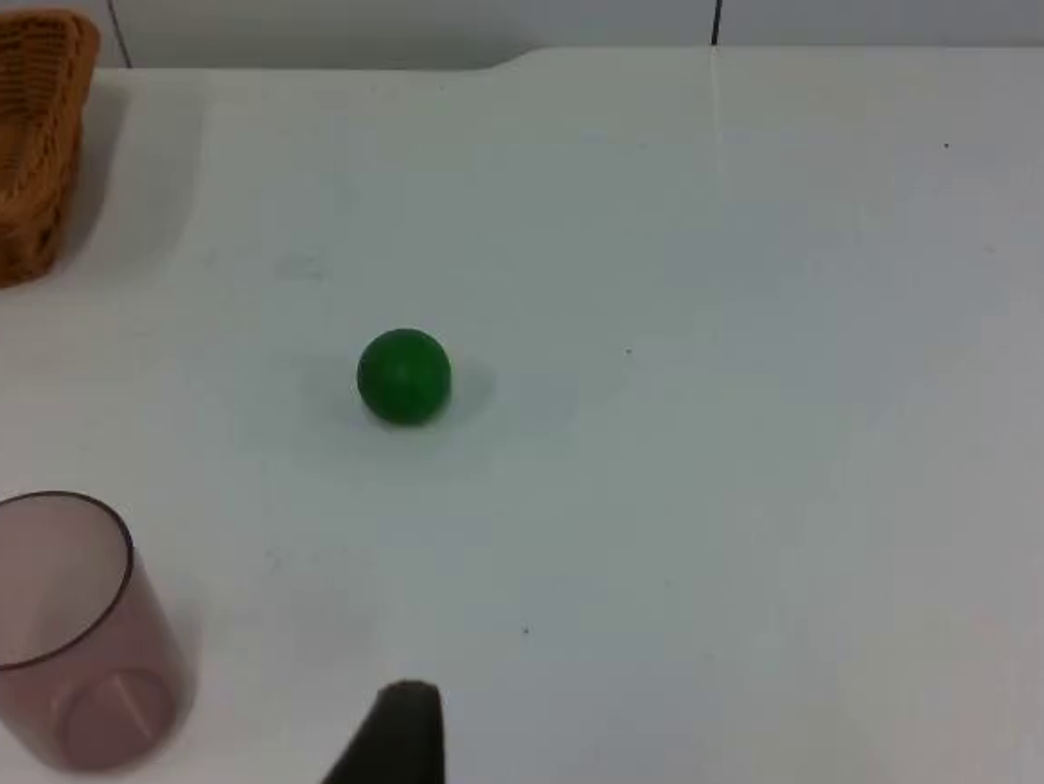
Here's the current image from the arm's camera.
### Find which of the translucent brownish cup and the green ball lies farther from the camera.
the green ball

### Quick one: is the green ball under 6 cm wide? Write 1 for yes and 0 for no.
1

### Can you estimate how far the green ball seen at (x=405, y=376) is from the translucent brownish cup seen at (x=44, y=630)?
18.8 cm

